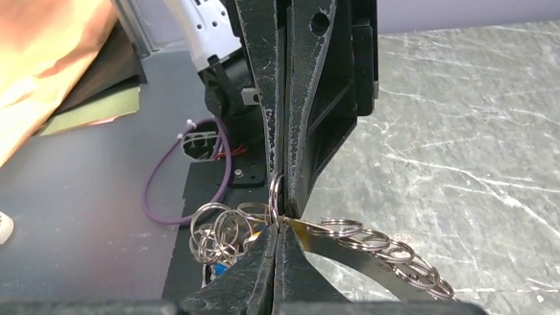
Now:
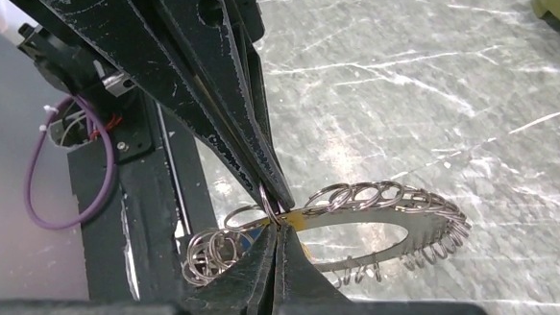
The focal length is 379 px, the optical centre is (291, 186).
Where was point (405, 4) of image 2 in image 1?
[533, 135]
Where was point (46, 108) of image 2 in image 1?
[188, 121]
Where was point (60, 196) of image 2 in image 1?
[171, 195]
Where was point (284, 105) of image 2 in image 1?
[391, 187]
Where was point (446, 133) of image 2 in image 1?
[545, 267]
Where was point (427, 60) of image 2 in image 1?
[543, 193]
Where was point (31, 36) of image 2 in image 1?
[215, 64]
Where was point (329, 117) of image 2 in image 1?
[431, 212]
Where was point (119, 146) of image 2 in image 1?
[236, 172]
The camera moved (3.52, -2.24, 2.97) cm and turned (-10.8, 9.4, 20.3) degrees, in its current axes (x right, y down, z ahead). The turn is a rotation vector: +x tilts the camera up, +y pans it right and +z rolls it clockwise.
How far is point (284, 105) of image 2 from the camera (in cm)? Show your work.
Match in image 1: (391, 187)
Lens distortion: small
With the camera's turn undone = (391, 187) rotated by (10.8, -9.4, -20.3) degrees = (311, 93)
Disparity in x = 311 - 284 = 27 px
Pixels from centre = 311 - 291 = 20 px
Depth = (focal length × move right - pixels from centre × move ahead) / disparity = (379 × 3.52 - 20 × 2.97) / 27 = (1334.08 - 59.4) / 27 = 1274.68 / 27 = 47.2 cm
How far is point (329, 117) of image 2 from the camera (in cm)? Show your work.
Match in image 1: (431, 212)
Lens distortion: small
With the camera's turn undone = (431, 212) rotated by (10.8, -9.4, -20.3) degrees = (354, 104)
Disparity in x = 354 - 329 = 25 px
Pixels from centre = 354 - 291 = 63 px
Depth = (focal length × move right - pixels from centre × move ahead) / disparity = (379 × 3.52 - 63 × 2.97) / 25 = (1334.08 - 187.11) / 25 = 1146.97 / 25 = 45.9 cm
